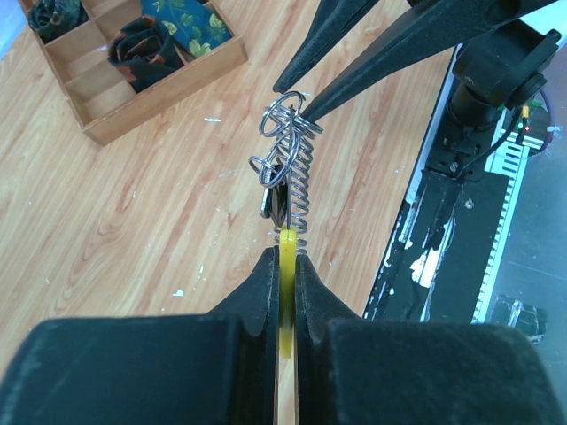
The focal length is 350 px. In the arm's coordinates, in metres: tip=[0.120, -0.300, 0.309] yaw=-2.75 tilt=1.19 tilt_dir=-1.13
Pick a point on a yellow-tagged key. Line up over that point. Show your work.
Yellow-tagged key: at (288, 236)
Spot straight below the gripper: (287, 258)
Offset right in the picture ≈ 0.004 m
Offset up in the picture ≈ 0.002 m
Picture right, in the arm's axes = (cos(yaw), sin(yaw)) = (cos(-2.75), sin(-2.75)) = (-0.924, -0.382)
Picture up, in the arm's axes = (-sin(yaw), cos(yaw)) = (0.382, -0.924)
Move = offset right × picture right + offset up × picture up = 0.004 × (-0.924, -0.382) + 0.002 × (0.382, -0.924) = (-0.003, -0.003) m
Goal = tip + move = (0.120, -0.300) + (-0.003, -0.003) = (0.117, -0.303) m
Distance to move = √((-0.003)² + (-0.003)²) = 0.004 m
Lined up before moving (within 0.02 m)? 0.004 < 0.02, so yes
